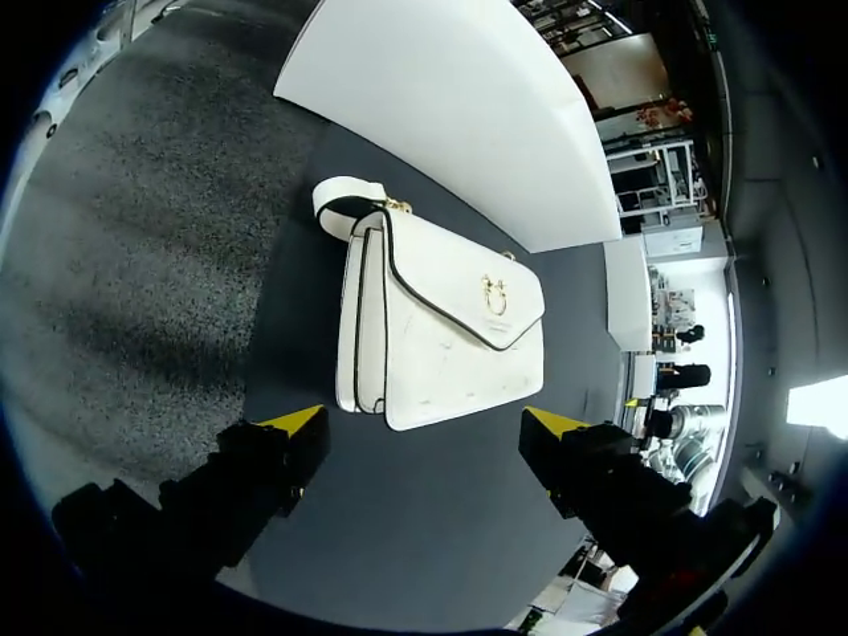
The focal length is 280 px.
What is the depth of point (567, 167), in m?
0.20
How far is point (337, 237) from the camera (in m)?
0.20
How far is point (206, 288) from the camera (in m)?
0.14
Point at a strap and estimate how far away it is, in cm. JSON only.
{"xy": [337, 188], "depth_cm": 15.1}
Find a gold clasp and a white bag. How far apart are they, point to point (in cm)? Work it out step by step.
Gold clasp: pixel (490, 285), depth ≈ 21.0 cm
White bag: pixel (440, 331), depth ≈ 17.4 cm
Gap across the image ≈ 5.3 cm
Depth gap = 21.0 - 17.4 = 3.6 cm
Distance = sqrt(gap across the image^2 + depth gap^2) = sqrt(5.3^2 + 3.6^2) = 6.4 cm
